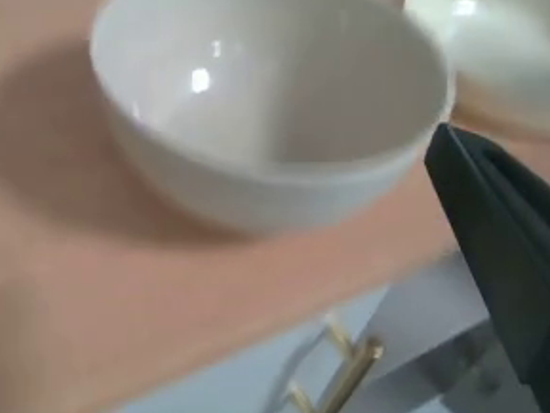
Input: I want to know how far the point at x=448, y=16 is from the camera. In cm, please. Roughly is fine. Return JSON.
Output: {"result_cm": 40}
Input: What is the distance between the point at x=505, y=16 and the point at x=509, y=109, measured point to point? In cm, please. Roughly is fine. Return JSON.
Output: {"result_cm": 11}
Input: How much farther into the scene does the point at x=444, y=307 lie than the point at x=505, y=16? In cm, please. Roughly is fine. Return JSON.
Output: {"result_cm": 31}
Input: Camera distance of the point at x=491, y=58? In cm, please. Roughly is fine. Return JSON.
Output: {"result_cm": 39}
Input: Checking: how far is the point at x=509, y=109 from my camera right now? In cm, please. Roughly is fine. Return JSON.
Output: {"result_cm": 33}
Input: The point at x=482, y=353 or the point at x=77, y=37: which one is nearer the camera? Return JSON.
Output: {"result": "point at x=77, y=37"}
